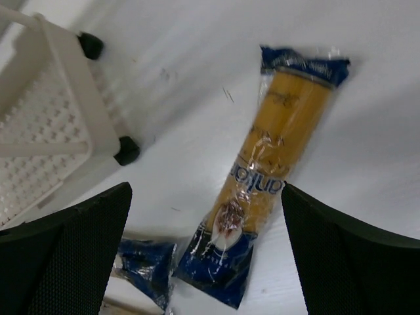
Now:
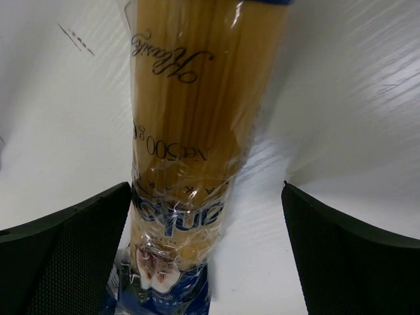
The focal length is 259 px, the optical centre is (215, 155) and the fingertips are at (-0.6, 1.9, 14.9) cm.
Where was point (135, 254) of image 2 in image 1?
[215, 214]
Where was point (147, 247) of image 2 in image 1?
[230, 203]
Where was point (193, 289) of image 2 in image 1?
[241, 262]
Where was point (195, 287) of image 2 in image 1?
[242, 261]
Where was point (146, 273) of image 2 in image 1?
[217, 229]
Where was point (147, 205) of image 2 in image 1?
[243, 170]
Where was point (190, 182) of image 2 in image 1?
[272, 157]
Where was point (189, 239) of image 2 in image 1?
[258, 199]
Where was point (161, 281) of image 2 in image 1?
[226, 237]
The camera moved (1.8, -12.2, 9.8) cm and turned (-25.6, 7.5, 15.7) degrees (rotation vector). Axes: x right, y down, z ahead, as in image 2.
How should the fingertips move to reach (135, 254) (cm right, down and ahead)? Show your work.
Same point in image 1: (215, 214)
Lens distortion: small
Corrected for the turn = (215, 214) rotated by (25.6, -7.5, -15.7) degrees = (181, 100)
Shift in y = 100 - 254 = -154 px
Pixels from centre = 100 - 155 = -55 px
Depth = (focal length × move down - pixels from centre × move ahead) / shift = (259 × (-12.2) - (-55) × 9.8) / (-154) = (-3159.8 - (-539)) / (-154) = -2620.8 / (-154) = 17.0 cm
Right of the camera = (x - centre x) × depth / focal length = (135 - 215) × 17.0 / 259 = -5.3 cm
Down from the camera = (y - centre y) × depth / focal length = (254 - 155) × 17.0 / 259 = 6.5 cm
Offset = (right, down, depth) - fingertips = (-5.3, 6.5, 17.0) - (-0.6, 1.9, 14.9) = (-4.7, 4.6, 2.1) cm
Between the fingers? no
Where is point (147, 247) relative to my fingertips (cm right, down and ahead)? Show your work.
Same point in image 1: (230, 203)
Lens distortion: small
Corrected for the turn = (230, 203) rotated by (25.6, -7.5, -15.7) degrees = (192, 85)
Shift in y = 85 - 247 = -162 px
Pixels from centre = 85 - 155 = -70 px
Depth = (focal length × move down - pixels from centre × move ahead) / shift = (259 × (-12.2) - (-70) × 9.8) / (-162) = (-3159.8 - (-686)) / (-162) = -2473.8 / (-162) = 15.3 cm
Right of the camera = (x - centre x) × depth / focal length = (147 - 215) × 15.3 / 259 = -4.0 cm
Down from the camera = (y - centre y) × depth / focal length = (247 - 155) × 15.3 / 259 = 5.4 cm
Offset = (right, down, depth) - fingertips = (-4.0, 5.4, 15.3) - (-0.6, 1.9, 14.9) = (-3.4, 3.5, 0.4) cm
Between the fingers? no
